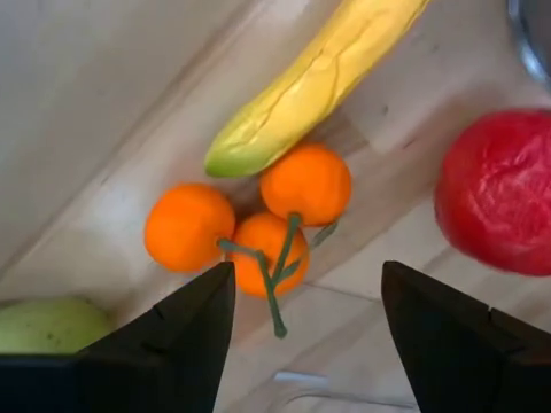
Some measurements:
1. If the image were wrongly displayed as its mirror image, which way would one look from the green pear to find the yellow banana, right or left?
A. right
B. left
B. left
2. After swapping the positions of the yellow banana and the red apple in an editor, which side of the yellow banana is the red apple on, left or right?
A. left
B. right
A. left
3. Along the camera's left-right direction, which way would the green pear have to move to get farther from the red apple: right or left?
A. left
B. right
A. left
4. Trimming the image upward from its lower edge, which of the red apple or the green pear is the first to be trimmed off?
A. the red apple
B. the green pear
B. the green pear
